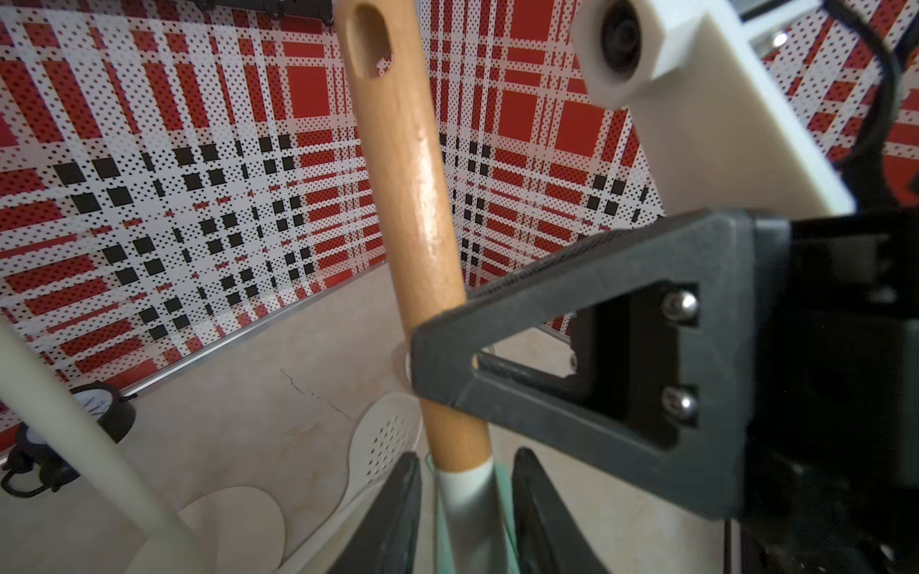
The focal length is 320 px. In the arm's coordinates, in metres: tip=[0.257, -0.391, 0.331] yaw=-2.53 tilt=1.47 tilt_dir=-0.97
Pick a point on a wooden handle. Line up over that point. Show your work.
Wooden handle: at (375, 25)
Spot straight below the gripper: (464, 466)
Gap right in the picture ≈ -0.029 m
Gap up in the picture ≈ 0.041 m
Picture right, in the arm's axes = (cos(yaw), sin(yaw)) = (cos(-2.53), sin(-2.53)) = (-0.819, -0.574)
Picture up, in the arm's axes = (-sin(yaw), cos(yaw)) = (0.574, -0.819)
Move = gap right × picture right + gap up × picture up = -0.029 × (-0.819, -0.574) + 0.041 × (0.574, -0.819) = (0.047, -0.017) m
New position = tip + move = (0.257, -0.391) + (0.047, -0.017) = (0.304, -0.408) m
Distance to move = √(0.047² + (-0.017)²) = 0.050 m
Already lined up (within 0.02 m)? 0.050 ≥ 0.02, so no
